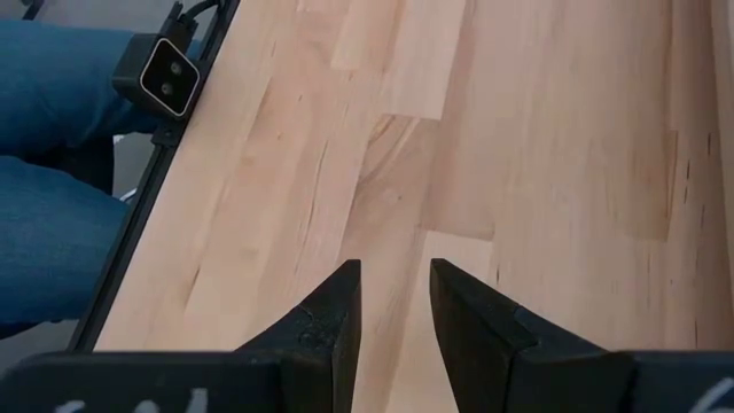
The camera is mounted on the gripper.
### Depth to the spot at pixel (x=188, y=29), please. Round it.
29 cm.

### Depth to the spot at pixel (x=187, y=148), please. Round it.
29 cm.

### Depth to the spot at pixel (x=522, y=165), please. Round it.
24 cm.

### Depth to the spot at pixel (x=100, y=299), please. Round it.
26 cm.

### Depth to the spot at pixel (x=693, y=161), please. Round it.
22 cm.

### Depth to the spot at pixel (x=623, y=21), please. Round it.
26 cm.

